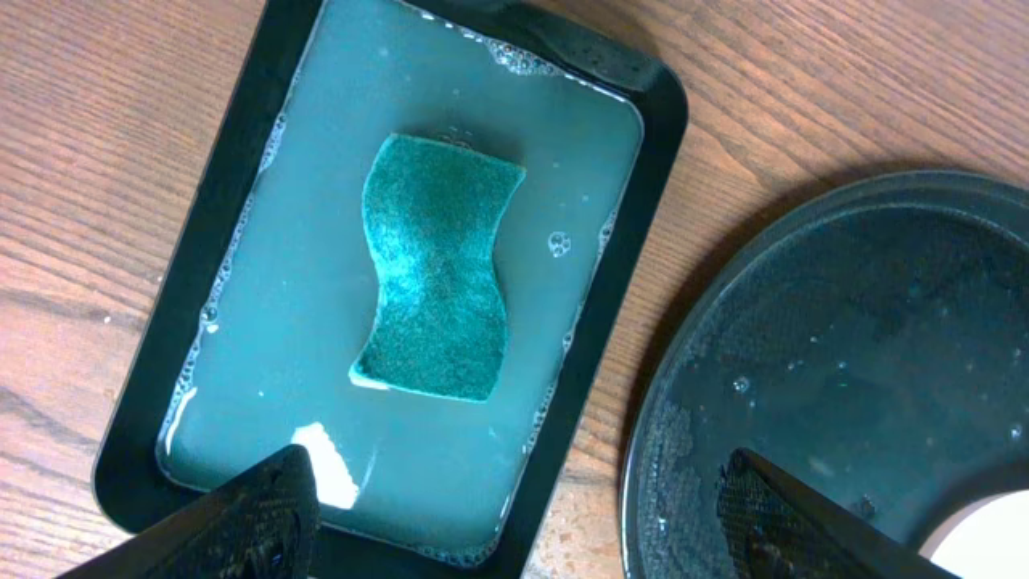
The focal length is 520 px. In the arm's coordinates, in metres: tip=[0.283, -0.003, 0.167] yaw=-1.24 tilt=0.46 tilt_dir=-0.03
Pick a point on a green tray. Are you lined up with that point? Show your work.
Green tray: at (623, 272)
Spot straight below the gripper: (461, 355)
Gap right in the image ≈ 0.080 m
Gap up in the image ≈ 0.039 m
Image right, in the arm's axes = (cos(yaw), sin(yaw)) = (cos(-1.24), sin(-1.24)) = (0.325, -0.946)
Image up, in the arm's axes = (-sin(yaw), cos(yaw)) = (0.946, 0.325)
Move = gap right * image right + gap up * image up = 0.080 * (0.325, -0.946) + 0.039 * (0.946, 0.325) = (0.063, -0.063) m
Target = tip + move = (0.283, -0.003) + (0.063, -0.063) = (0.346, -0.066) m
Distance to move = sqrt(0.063^2 + (-0.063)^2) = 0.089 m
Lined up (within 0.02 m)? 0.089 >= 0.02, so no
